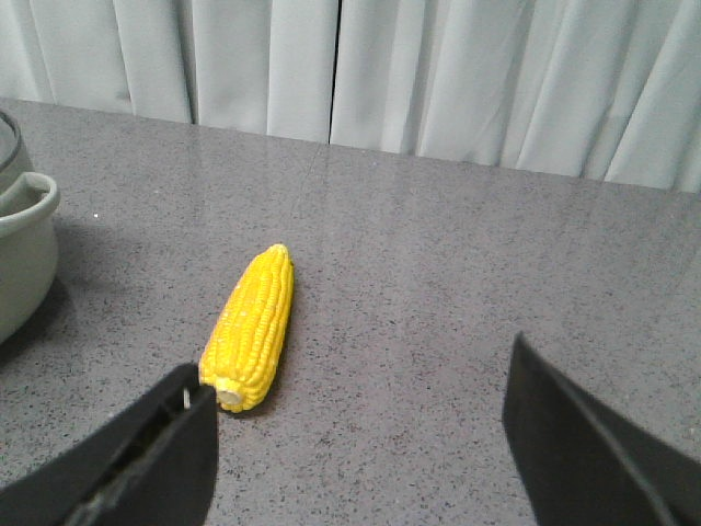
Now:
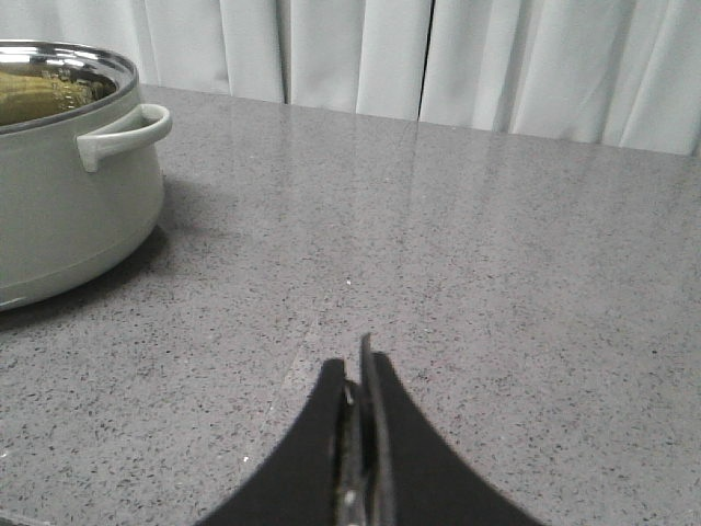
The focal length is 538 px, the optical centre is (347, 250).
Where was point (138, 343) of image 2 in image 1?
[34, 427]
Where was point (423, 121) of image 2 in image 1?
[334, 143]
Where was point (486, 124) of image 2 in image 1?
[394, 147]
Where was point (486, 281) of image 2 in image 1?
[389, 327]
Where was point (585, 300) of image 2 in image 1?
[477, 343]
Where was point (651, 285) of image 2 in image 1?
[536, 322]
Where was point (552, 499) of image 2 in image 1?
out of view
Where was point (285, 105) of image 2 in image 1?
[192, 126]
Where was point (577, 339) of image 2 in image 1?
[468, 386]
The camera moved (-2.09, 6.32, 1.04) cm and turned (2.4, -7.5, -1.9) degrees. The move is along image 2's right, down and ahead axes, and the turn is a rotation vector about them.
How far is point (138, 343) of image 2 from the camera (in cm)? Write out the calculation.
In image 1: (34, 427)
Lens distortion: small
Without the rotation = (34, 427) rotated by (-2.4, 7.5, 1.9) degrees = (113, 431)
Disparity in y = 431 - 343 = 88 px
Pixels from centre = 431 - 250 = 181 px
Depth = (focal length * move down - pixels from centre * move ahead) / disparity = (538 * 6.32 - 181 * 1.04) / 88 = (3400.16 - 188.24) / 88 = 3211.92 / 88 = 36.5 cm
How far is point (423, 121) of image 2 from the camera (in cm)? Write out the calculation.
In image 1: (334, 143)
Lens distortion: small
Without the rotation = (334, 143) rotated by (-2.4, 7.5, 1.9) degrees = (408, 167)
Disparity in y = 167 - 121 = 46 px
Pixels from centre = 167 - 250 = -83 px
Depth = (focal length * move down - pixels from centre * move ahead) / disparity = (538 * 6.32 - (-83) * 1.04) / 46 = (3400.16 - (-86.32)) / 46 = 3486.48 / 46 = 75.8 cm
